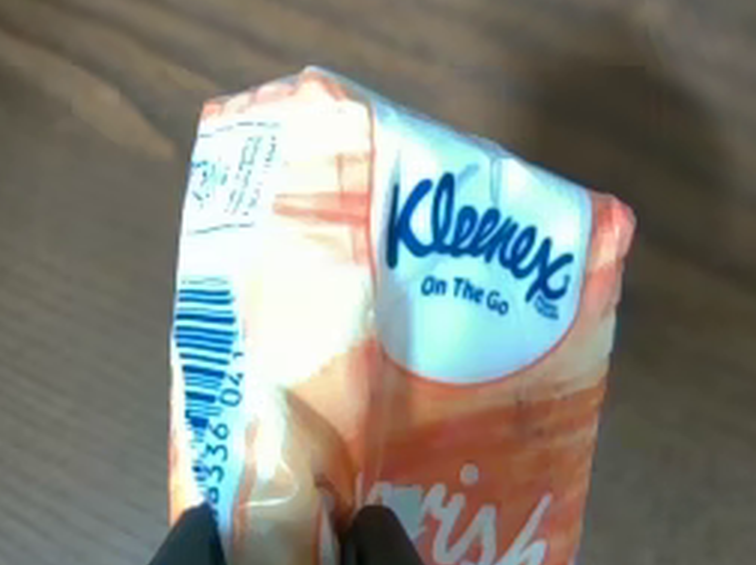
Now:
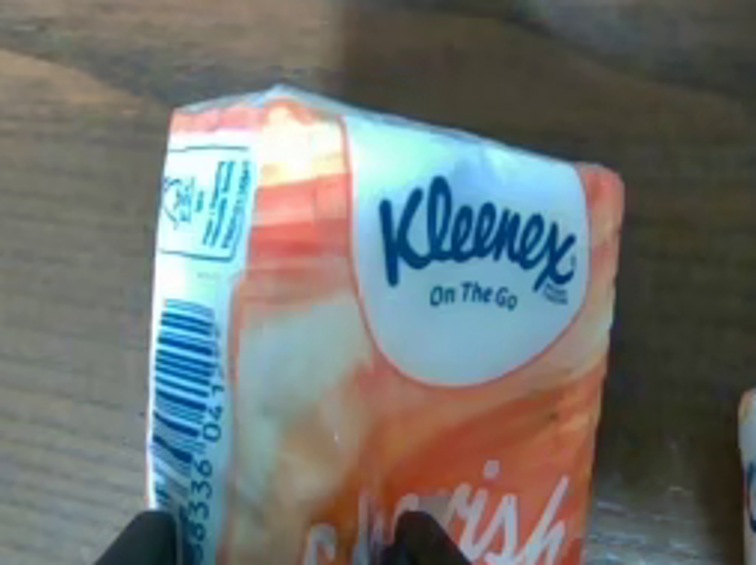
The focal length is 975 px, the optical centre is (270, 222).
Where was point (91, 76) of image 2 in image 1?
hidden
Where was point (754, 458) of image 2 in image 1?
out of view
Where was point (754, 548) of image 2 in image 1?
out of view
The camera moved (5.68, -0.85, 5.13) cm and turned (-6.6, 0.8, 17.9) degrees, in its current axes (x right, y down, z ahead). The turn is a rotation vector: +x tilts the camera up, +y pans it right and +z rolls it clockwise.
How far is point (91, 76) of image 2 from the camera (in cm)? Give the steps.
In image 1: hidden, so can't triangulate
Estimated depth ≈ 15.2 cm
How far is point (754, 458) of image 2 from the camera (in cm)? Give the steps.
In image 1: out of view, so can't triangulate
Estimated depth ≈ 11.0 cm
